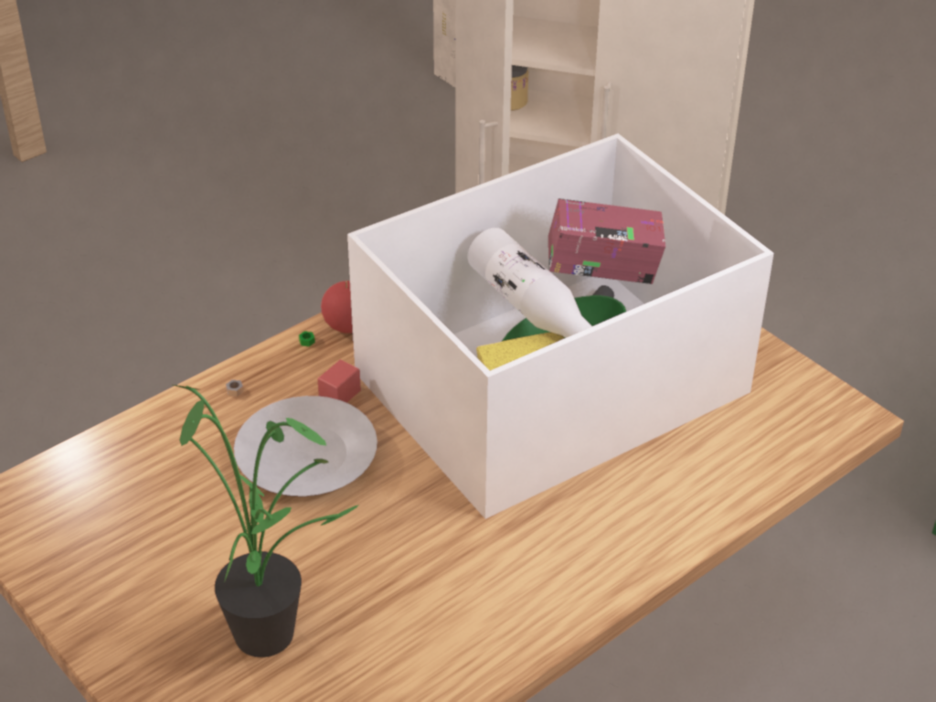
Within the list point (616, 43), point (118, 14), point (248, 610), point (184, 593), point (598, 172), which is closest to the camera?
point (248, 610)

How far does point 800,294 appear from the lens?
3.366 m

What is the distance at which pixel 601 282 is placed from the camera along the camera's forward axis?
2144mm

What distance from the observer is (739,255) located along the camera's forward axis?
1.886m

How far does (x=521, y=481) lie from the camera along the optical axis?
181.5 centimetres

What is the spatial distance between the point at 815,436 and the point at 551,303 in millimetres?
371

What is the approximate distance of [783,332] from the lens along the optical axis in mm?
3272

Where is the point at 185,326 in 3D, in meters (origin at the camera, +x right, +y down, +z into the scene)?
(-0.588, -0.050, 3.274)

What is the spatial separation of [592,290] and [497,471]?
436 mm

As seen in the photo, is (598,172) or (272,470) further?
(598,172)

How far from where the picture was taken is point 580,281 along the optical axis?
2.145 m

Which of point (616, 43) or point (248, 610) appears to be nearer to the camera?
point (248, 610)

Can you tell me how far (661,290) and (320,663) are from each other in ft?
2.308

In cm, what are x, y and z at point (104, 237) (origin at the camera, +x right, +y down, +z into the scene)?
(-80.8, -25.3, 350.6)

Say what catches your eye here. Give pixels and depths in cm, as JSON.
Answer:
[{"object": "block", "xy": [340, 382], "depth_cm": 193.5}]

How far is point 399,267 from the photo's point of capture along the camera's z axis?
1.934m

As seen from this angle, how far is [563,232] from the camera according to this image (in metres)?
1.851

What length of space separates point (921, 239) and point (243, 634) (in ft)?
7.622
